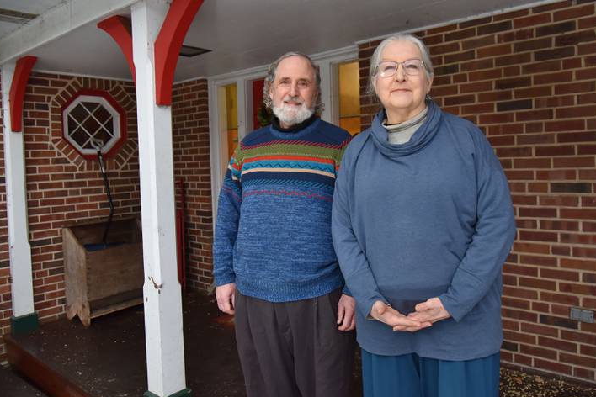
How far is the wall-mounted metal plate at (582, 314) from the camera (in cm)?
292.6
